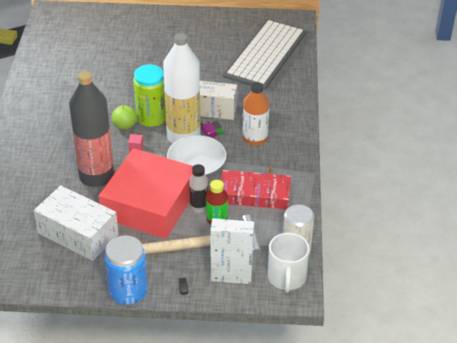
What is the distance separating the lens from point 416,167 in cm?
339.6

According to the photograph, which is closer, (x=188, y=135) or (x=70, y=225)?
(x=70, y=225)

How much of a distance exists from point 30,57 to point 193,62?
2.114ft

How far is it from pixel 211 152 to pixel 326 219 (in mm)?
893

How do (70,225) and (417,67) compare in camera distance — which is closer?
(70,225)

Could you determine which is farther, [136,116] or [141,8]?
[141,8]

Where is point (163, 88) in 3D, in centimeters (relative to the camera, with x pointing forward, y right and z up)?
(245.0, -16.6, 21.2)

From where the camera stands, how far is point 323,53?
3.88 metres

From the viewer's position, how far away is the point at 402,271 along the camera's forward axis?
304.3 centimetres

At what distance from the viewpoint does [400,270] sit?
304.5cm

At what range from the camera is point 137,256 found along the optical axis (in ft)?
6.56

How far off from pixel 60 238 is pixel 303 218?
22.03 inches

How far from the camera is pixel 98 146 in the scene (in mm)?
2260

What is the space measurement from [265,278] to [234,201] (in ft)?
0.79

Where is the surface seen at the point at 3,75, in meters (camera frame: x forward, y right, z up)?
(3.763, -0.889, 0.379)

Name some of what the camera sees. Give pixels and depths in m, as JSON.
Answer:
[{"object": "plug", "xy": [183, 286], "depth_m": 2.099}, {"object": "bowl", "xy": [198, 152], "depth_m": 2.433}]

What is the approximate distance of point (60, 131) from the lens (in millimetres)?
2497

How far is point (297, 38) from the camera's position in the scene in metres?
2.78
